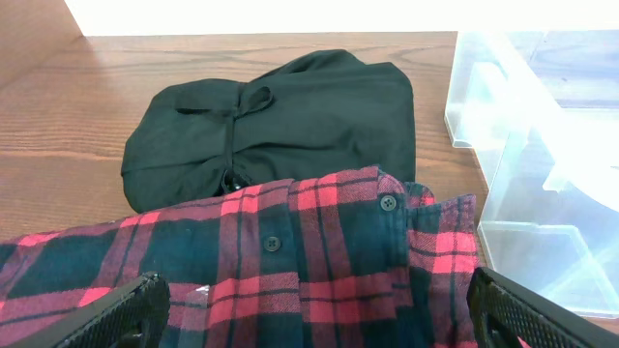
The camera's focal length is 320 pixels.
**what is distance of the spot at pixel (319, 158) to the camera
[centimetres] Just the number.**
26.5

**Pick the farther one: the spot at pixel (399, 95) or the spot at pixel (284, 234).**
spot at pixel (399, 95)

**Find the depth of the spot at pixel (147, 333). [centimetres] Just the number.**
8.5

**depth from camera for the spot at pixel (1, 277)
[centimetres] Just the number.**
21.2

**Checking: how far is the spot at pixel (284, 234) from the spot at pixel (147, 333) (centimetres)? Just the number.**
9.6

